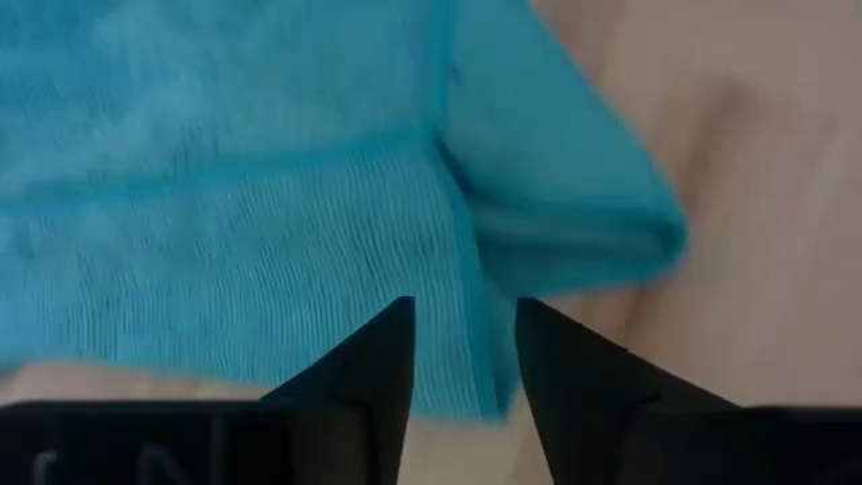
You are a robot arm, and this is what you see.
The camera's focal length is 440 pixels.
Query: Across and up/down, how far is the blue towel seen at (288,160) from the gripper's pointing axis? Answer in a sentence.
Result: The gripper should go 5.7 centimetres left and 3.4 centimetres up.
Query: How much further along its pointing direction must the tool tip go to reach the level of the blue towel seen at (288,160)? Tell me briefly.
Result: Estimated 4.4 centimetres.
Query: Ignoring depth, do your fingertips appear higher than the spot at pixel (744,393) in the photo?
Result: Yes.
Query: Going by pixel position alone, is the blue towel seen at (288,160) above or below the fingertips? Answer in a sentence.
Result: The blue towel seen at (288,160) appears above the fingertips in the picture.
